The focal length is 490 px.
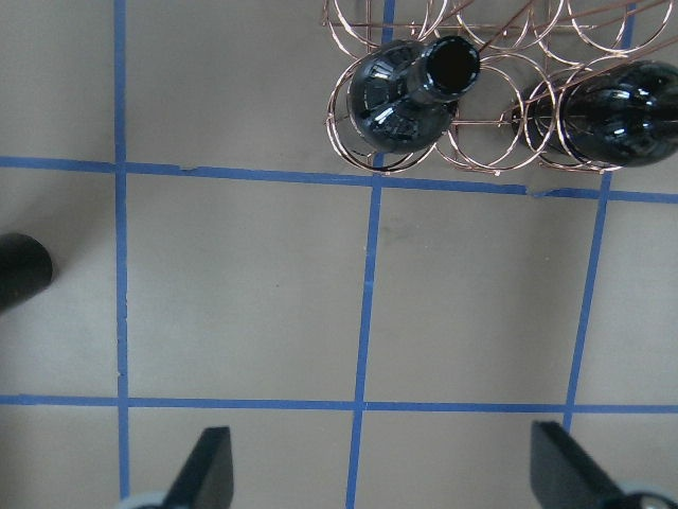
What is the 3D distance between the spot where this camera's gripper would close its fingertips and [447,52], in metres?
0.17

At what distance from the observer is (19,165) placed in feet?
1.49

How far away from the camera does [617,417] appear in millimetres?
558

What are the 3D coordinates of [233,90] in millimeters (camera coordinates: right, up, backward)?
(-104, 150, -457)

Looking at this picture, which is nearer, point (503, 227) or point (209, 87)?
point (209, 87)

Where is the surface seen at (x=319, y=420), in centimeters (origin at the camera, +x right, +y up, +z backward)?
(-2.8, -18.2, -52.7)

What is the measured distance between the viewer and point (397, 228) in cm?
49.5

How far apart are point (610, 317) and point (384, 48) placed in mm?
403

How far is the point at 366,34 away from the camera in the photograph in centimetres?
45.8

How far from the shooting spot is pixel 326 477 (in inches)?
21.25

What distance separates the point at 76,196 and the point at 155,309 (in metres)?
0.13

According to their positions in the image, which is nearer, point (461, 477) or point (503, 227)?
point (503, 227)

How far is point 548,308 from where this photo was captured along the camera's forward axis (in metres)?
0.53

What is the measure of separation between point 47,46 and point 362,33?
28.5 centimetres

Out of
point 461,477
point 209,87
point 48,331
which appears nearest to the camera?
point 209,87

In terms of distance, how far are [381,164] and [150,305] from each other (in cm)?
26.9

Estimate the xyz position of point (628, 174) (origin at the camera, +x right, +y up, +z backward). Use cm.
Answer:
(29.3, 8.0, -50.5)

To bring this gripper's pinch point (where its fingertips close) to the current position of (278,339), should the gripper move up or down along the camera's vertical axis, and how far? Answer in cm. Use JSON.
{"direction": "down", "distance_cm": 3.1}

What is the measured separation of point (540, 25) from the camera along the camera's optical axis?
45.9cm

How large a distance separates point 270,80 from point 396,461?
422 mm

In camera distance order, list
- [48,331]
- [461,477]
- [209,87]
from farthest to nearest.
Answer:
1. [461,477]
2. [48,331]
3. [209,87]

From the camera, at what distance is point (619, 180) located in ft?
1.66

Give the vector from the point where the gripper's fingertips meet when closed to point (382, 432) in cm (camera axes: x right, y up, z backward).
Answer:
(3.1, -13.7, -37.6)

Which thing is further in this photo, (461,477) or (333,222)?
(461,477)

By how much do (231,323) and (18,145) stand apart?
258 mm

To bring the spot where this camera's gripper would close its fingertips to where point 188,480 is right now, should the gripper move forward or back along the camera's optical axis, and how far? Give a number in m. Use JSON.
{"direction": "back", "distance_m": 0.046}

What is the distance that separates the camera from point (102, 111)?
45.1 centimetres
